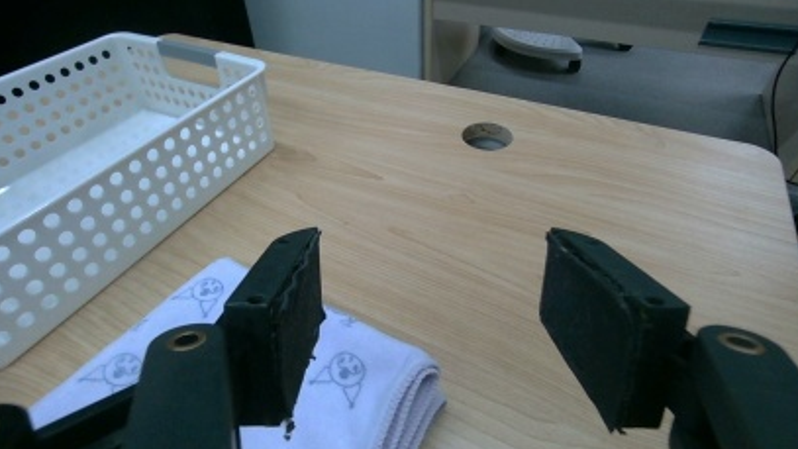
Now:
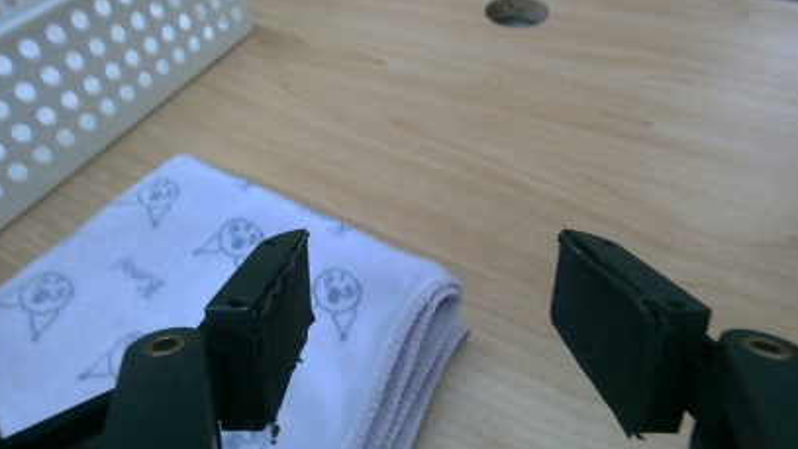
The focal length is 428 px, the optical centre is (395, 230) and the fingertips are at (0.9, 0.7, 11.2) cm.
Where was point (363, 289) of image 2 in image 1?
[367, 368]
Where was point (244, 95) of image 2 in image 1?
[267, 203]
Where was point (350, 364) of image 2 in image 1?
[357, 426]
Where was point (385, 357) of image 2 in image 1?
[383, 420]
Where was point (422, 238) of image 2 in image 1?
[411, 326]
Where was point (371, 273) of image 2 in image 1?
[372, 356]
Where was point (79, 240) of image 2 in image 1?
[146, 327]
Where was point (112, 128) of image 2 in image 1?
[162, 230]
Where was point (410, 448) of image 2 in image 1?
out of view
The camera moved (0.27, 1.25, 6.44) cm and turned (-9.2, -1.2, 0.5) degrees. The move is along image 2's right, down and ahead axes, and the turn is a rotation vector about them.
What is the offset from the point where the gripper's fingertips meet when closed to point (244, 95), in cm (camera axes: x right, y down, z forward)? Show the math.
In image 1: (267, 203)
Lens distortion: small
Without the rotation = (267, 203) rotated by (9.2, 1.2, -0.5) degrees = (273, 134)
Disparity in y = 134 - 95 = 39 px
Pixels from centre = 134 - 230 = -96 px
Depth = (focal length * move down - pixels from centre * move ahead) / disparity = (428 * 1.25 - (-96) * 6.44) / 39 = (535 - (-618.24)) / 39 = 1153.24 / 39 = 29.6 cm
Right of the camera = (x - centre x) * depth / focal length = (244 - 395) * 29.6 / 428 = -10.4 cm
Down from the camera = (y - centre y) * depth / focal length = (95 - 230) * 29.6 / 428 = -9.3 cm
Offset = (right, down, depth) - fingertips = (-10.4, -9.3, 29.6) - (0.9, 0.7, 11.2) = (-11.3, -10.0, 18.4) cm
If I closed now, would that point be between the fingertips? no
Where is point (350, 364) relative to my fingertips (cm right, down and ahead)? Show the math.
In image 1: (357, 426)
Lens distortion: small
Without the rotation = (357, 426) rotated by (9.2, 1.2, -0.5) degrees = (369, 348)
Disparity in x = 369 - 350 = 19 px
Pixels from centre = 369 - 395 = -26 px
Depth = (focal length * move right - pixels from centre * move ahead) / disparity = (428 * 0.27 - (-26) * 6.44) / 19 = (115.56 - (-167.44)) / 19 = 283 / 19 = 14.9 cm
Right of the camera = (x - centre x) * depth / focal length = (350 - 395) * 14.9 / 428 = -1.6 cm
Down from the camera = (y - centre y) * depth / focal length = (364 - 230) * 14.9 / 428 = 4.7 cm
Offset = (right, down, depth) - fingertips = (-1.6, 4.7, 14.9) - (0.9, 0.7, 11.2) = (-2.5, 4.0, 3.7) cm
If I closed now, would that point be between the fingertips? no
